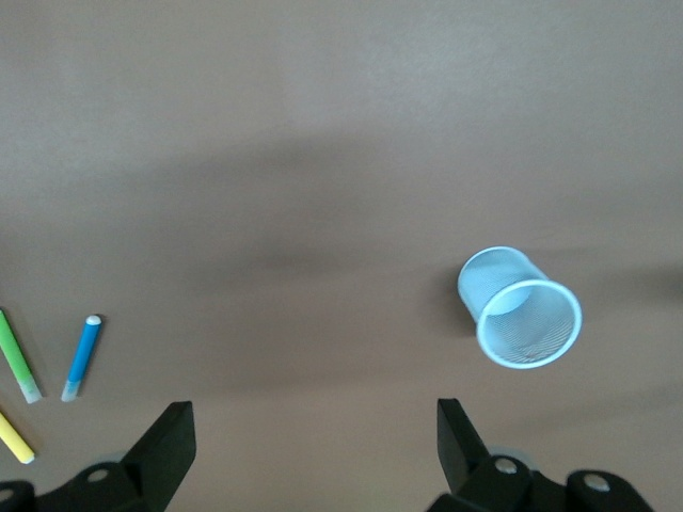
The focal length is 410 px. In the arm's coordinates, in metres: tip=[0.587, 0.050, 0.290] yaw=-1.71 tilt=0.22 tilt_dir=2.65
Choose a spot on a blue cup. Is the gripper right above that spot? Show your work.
Blue cup: pixel (520, 307)
Where the gripper would land: (351, 226)
Gap right in the image: about 0.182 m
Gap up in the image: about -0.089 m
Image right, in the arm's axes = (cos(yaw), sin(yaw)) = (cos(-1.71), sin(-1.71)) = (-0.139, -0.990)
Image up, in the arm's axes = (-sin(yaw), cos(yaw)) = (0.990, -0.139)
Move = gap right * image right + gap up * image up = 0.182 * (-0.139, -0.990) + (-0.089) * (0.990, -0.139) = (-0.113, -0.168) m
Goal = tip + move = (0.587, 0.050) + (-0.113, -0.168) = (0.474, -0.118) m
Distance to move = sqrt((-0.113)^2 + (-0.168)^2) = 0.202 m
Lined up (within 0.02 m)? 0.202 >= 0.02, so no
